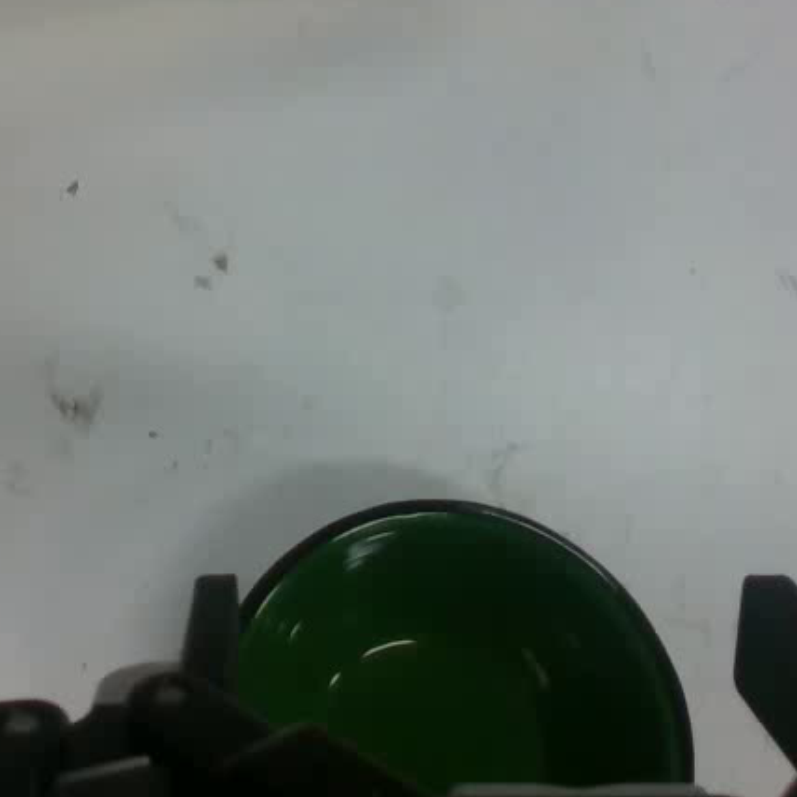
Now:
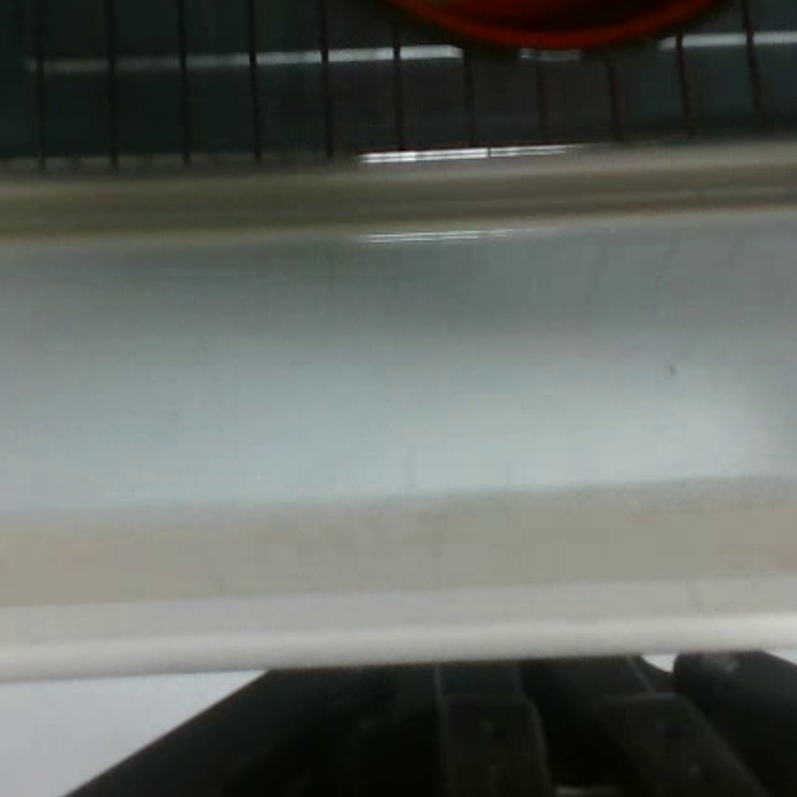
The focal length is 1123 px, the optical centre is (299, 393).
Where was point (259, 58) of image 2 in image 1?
out of view
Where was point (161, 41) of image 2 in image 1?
out of view
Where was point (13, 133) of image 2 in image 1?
out of view
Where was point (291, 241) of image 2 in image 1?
out of view
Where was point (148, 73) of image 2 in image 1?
out of view
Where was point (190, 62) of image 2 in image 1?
out of view
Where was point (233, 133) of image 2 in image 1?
out of view
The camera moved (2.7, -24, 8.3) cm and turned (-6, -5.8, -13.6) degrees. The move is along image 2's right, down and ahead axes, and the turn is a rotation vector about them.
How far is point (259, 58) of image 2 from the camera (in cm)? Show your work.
In image 1: out of view, so can't triangulate
Depth ≈ 39.9 cm
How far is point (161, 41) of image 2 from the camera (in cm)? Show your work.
In image 1: out of view, so can't triangulate
Depth ≈ 40.0 cm
